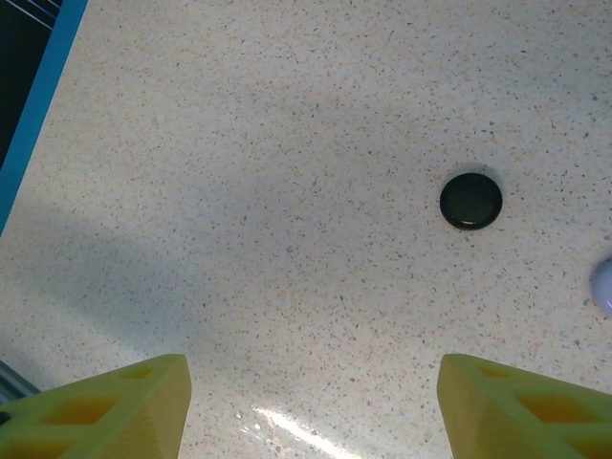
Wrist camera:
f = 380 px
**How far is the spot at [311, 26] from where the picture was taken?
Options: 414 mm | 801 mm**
414 mm

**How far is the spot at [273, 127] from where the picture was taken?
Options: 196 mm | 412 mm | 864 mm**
412 mm

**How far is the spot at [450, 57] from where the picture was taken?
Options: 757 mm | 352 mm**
352 mm

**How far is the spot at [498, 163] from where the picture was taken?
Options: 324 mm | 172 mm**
324 mm

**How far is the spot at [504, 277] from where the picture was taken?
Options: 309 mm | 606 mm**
309 mm

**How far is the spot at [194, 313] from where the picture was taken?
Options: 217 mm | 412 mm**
412 mm

